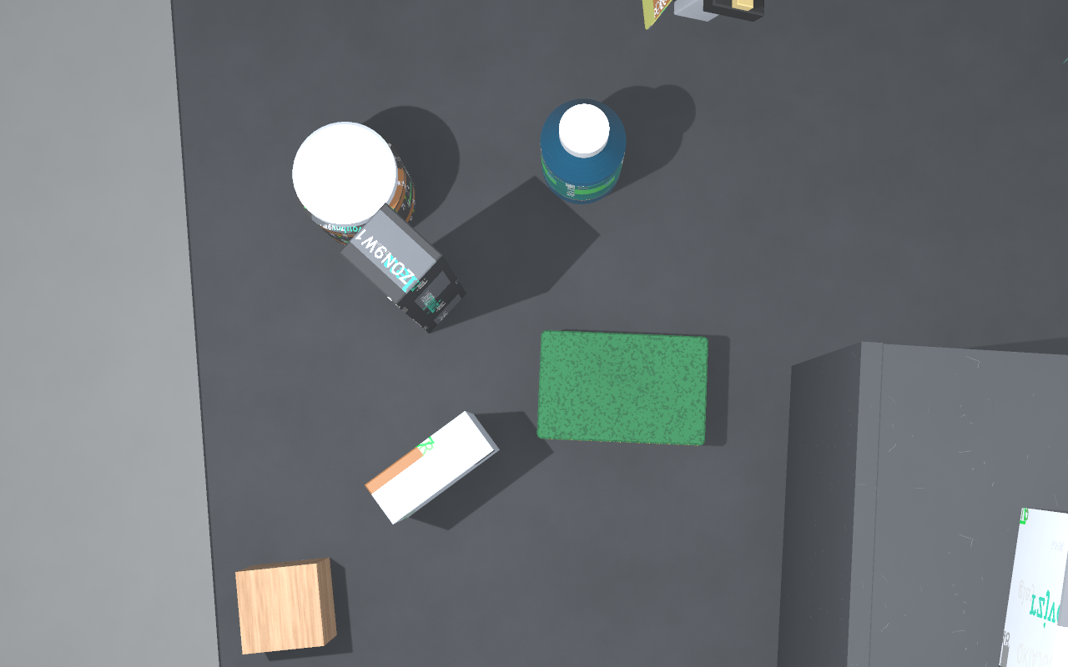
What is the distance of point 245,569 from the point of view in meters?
0.904

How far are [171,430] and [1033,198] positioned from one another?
965mm

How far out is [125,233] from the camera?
5.169 feet

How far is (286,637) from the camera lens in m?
0.889

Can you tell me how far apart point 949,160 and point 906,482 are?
1.035ft

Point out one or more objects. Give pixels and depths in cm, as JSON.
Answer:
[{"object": "box", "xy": [405, 268], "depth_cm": 76.1}, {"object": "bottle", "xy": [582, 150], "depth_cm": 84.9}]

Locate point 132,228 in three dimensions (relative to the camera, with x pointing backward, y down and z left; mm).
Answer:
(-1576, -115, 442)

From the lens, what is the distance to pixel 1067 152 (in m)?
0.956

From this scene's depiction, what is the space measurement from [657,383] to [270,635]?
0.290 meters

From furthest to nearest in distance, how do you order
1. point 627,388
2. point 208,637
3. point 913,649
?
point 208,637, point 627,388, point 913,649

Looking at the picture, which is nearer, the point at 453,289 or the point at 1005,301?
the point at 453,289

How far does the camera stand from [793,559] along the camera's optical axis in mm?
896

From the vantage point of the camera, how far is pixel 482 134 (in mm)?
964

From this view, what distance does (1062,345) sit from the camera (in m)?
0.946

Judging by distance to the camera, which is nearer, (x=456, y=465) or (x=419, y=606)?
(x=456, y=465)

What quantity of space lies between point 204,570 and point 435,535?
26.73 inches

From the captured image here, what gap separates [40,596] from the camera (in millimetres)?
1546

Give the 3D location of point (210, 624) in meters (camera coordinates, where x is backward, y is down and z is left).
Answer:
(-1.540, 0.313, 0.348)
